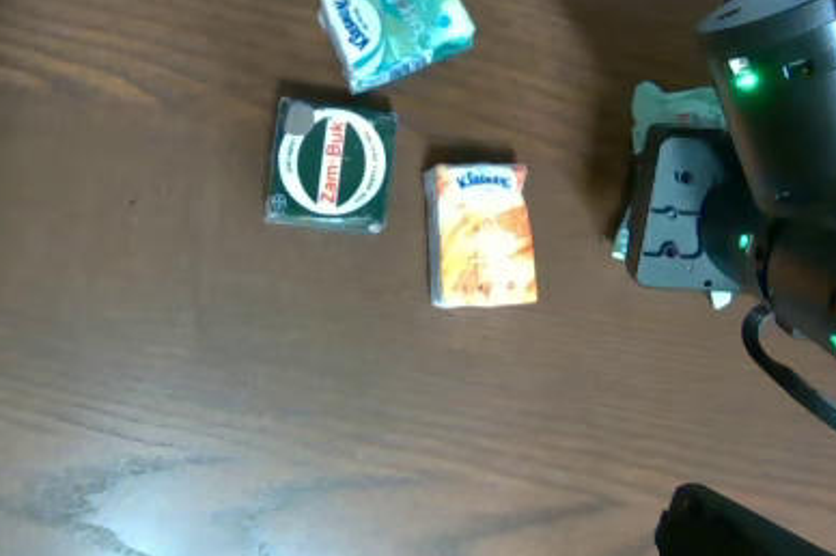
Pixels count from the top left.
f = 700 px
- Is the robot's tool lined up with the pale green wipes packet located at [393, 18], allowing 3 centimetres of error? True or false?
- false
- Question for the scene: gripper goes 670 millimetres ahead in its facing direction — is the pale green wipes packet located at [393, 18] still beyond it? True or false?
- false
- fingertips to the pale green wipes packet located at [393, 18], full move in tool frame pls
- right by 3.9 centimetres; up by 3.5 centimetres; forward by 30.9 centimetres
